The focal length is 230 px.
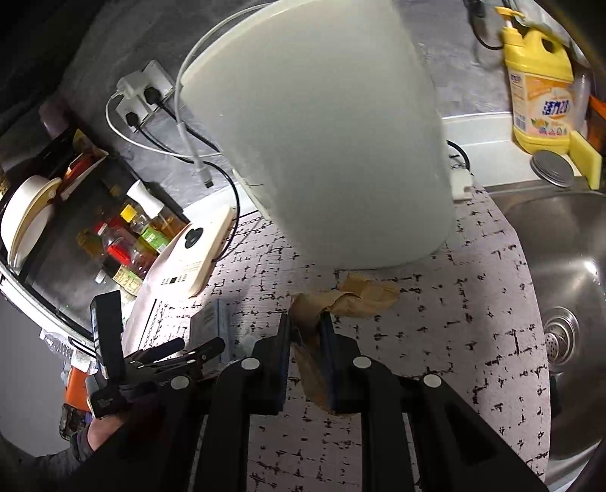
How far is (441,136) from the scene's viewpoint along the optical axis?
13.7cm

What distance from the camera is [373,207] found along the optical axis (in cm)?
17.0

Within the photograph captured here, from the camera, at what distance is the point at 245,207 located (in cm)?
49.0

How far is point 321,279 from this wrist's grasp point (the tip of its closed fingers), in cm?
14.7

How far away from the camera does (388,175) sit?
0.146m

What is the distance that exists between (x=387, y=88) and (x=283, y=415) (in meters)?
0.277

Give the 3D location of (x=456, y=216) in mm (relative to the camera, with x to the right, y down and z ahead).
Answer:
(171, -48, 216)

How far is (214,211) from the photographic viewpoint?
19.42 inches

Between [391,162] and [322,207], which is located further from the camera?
[322,207]

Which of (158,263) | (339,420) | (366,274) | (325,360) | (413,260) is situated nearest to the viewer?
(325,360)

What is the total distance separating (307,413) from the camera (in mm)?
185

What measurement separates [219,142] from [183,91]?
0.055 m

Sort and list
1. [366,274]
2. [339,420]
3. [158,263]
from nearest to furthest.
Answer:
[339,420] < [366,274] < [158,263]

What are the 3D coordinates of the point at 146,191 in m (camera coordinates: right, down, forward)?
(-0.386, -0.168, 0.461)

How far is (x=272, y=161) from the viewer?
156mm

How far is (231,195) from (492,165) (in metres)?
0.506

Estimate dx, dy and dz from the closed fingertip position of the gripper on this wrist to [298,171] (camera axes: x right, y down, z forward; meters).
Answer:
(-0.004, -0.099, 0.029)

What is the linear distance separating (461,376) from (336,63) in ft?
0.765

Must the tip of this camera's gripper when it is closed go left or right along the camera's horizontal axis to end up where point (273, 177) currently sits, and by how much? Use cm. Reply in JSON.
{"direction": "left", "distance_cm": 2.4}

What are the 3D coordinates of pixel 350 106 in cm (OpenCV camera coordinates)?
(2.7, -8.8, 11.1)

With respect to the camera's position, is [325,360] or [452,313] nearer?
[325,360]

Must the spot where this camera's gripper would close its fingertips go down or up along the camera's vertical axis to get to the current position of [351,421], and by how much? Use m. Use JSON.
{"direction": "down", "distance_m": 0.103}

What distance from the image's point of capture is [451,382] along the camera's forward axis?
0.462 ft

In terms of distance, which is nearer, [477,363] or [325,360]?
[325,360]

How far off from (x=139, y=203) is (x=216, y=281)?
31.9cm

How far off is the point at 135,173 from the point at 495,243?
2.396ft

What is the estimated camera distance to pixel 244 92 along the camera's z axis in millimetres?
112
